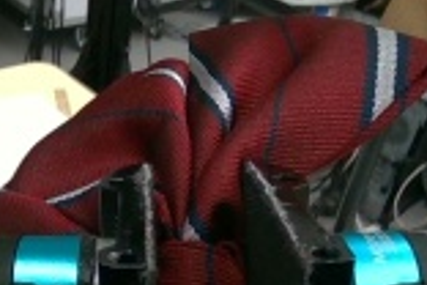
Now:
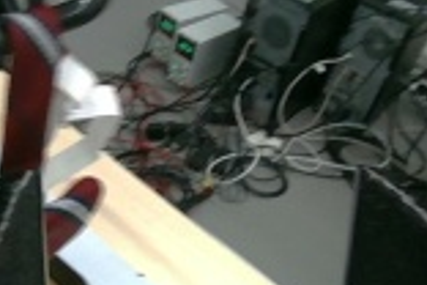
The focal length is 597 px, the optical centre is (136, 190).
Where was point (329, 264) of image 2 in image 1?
out of view
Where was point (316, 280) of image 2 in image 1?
out of view
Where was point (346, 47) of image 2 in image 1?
out of view
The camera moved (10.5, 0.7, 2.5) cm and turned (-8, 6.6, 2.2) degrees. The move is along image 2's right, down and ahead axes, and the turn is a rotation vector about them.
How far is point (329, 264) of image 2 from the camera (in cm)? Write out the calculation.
Match in image 1: out of view, so can't triangulate
Depth ~ 129.7 cm
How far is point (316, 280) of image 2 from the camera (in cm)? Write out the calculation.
Match in image 1: out of view, so can't triangulate
Depth ~ 125.7 cm
